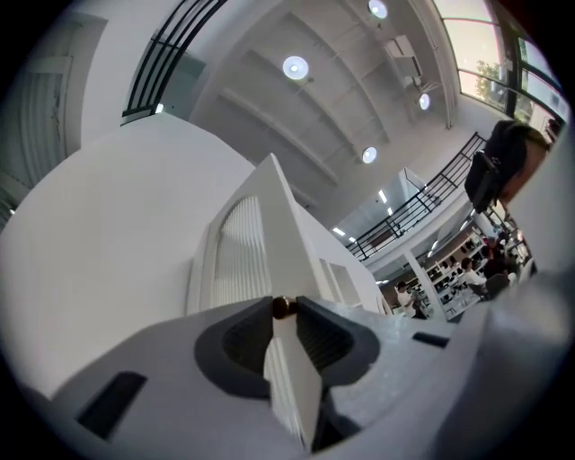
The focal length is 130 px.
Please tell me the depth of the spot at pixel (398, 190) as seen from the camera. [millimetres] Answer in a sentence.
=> From where the picture was taken, the spot at pixel (398, 190) is about 5569 mm away.
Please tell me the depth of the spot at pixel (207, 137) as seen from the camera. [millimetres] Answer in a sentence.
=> From where the picture was taken, the spot at pixel (207, 137) is about 1331 mm away.
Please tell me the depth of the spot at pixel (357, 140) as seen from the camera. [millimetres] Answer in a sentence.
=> From where the picture was taken, the spot at pixel (357, 140) is about 4066 mm away.
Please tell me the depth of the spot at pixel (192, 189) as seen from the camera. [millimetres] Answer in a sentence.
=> From where the picture was taken, the spot at pixel (192, 189) is about 727 mm away.
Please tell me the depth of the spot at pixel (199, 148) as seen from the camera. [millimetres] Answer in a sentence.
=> From where the picture was taken, the spot at pixel (199, 148) is about 1065 mm away.
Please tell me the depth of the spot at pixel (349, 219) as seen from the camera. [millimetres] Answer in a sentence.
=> From where the picture was taken, the spot at pixel (349, 219) is about 6326 mm away.
